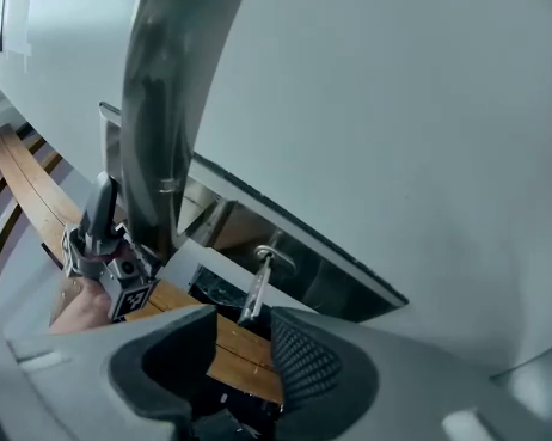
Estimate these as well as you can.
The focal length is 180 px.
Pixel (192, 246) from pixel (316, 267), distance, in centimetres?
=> 13.2 centimetres
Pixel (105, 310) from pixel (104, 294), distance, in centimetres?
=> 2.1 centimetres
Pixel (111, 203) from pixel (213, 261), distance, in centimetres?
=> 13.5 centimetres
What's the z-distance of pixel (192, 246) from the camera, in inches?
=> 7.3 inches
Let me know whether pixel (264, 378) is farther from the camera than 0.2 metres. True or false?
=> true
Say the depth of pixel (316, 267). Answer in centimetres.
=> 14.5 centimetres
